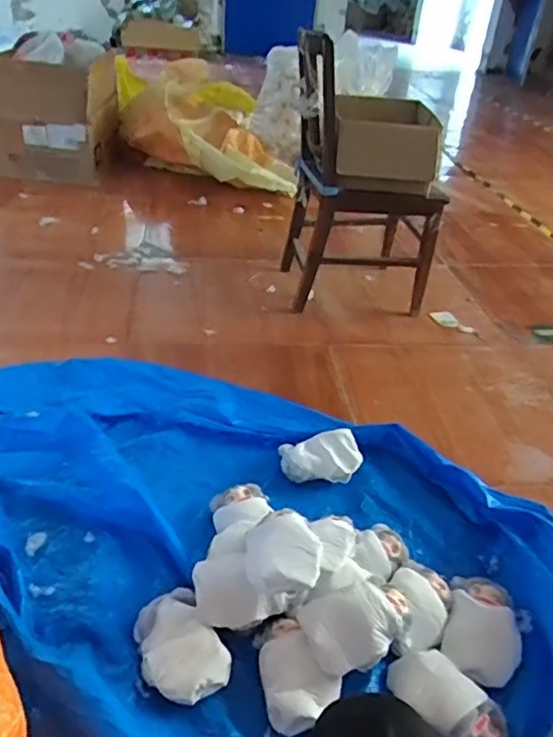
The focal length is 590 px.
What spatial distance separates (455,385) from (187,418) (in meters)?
0.77

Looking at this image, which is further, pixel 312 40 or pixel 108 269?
pixel 108 269

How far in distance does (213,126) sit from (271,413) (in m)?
1.58

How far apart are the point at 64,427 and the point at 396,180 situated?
3.456 ft

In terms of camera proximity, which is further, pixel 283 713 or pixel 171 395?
pixel 171 395

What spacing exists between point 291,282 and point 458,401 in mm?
760

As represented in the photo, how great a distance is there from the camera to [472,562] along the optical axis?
1.17m

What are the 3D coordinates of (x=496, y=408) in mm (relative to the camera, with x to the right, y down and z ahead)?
(592, 107, 1590)

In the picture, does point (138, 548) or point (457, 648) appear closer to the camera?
point (457, 648)

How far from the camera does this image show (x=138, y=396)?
145.6cm

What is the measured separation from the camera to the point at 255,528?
3.394 feet

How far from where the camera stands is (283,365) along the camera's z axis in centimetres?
170.0

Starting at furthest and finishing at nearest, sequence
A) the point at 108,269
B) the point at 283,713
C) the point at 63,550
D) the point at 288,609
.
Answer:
the point at 108,269 → the point at 63,550 → the point at 288,609 → the point at 283,713

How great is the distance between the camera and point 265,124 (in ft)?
8.56

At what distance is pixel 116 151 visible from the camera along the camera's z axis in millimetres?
2701

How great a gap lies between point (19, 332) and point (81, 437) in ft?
1.71

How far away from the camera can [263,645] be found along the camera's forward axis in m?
0.94

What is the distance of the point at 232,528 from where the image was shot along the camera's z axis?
108.4 centimetres

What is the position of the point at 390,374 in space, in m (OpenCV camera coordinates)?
(0.329, 0.016, 1.706)

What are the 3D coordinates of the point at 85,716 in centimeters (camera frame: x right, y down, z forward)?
(-25.5, 46.5, 79.5)

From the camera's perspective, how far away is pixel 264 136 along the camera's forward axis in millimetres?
2670

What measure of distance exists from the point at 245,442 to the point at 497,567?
59.0 cm

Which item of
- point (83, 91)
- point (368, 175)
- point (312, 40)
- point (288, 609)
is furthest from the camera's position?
point (83, 91)
